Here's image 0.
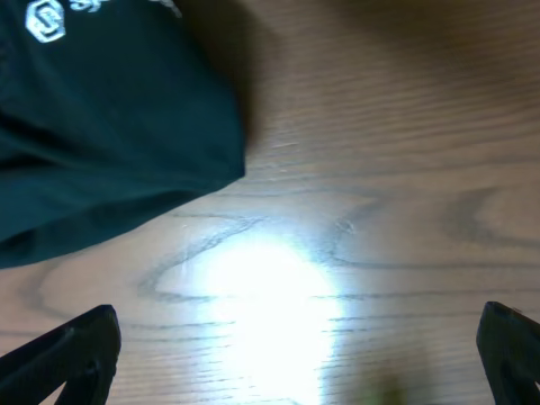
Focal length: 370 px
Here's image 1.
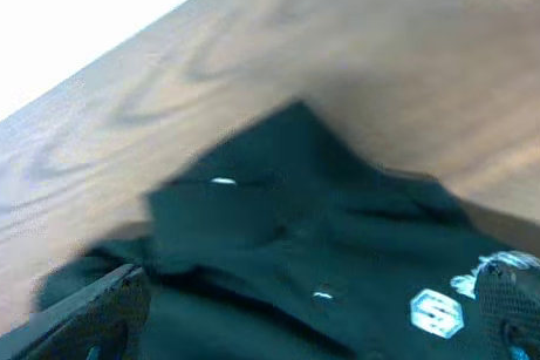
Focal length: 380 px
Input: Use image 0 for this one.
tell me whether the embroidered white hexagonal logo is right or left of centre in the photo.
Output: left
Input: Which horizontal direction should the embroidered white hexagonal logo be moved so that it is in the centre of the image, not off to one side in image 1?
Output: left
